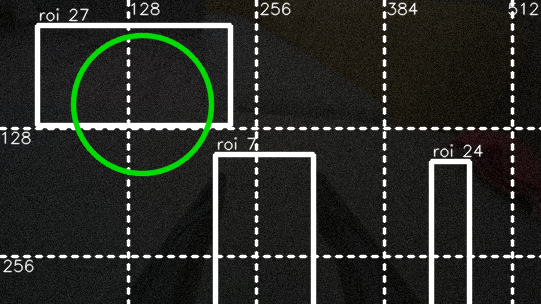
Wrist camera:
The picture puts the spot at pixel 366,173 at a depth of 10.6 inches.
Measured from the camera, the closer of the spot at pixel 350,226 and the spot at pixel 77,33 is the spot at pixel 350,226.
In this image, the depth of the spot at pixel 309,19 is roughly 54.5 inches.
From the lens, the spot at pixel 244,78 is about 23.8 inches away.
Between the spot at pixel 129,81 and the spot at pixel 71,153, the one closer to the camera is the spot at pixel 71,153.
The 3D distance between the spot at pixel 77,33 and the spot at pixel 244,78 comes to 94.9 inches.
